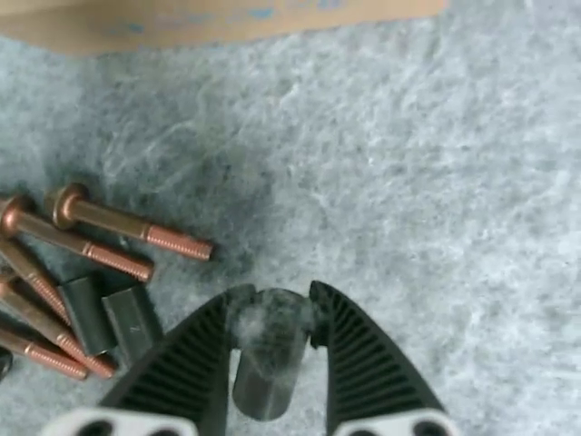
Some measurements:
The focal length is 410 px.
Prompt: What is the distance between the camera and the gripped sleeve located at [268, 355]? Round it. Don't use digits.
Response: eleven centimetres

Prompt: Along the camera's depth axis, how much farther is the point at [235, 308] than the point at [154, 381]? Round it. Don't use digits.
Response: two centimetres

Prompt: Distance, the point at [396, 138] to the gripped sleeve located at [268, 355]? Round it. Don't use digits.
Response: nine centimetres

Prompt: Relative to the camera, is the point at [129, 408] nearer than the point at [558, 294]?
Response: yes

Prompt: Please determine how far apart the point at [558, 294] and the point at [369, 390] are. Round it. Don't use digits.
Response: eleven centimetres

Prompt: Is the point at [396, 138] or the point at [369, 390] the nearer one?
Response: the point at [369, 390]

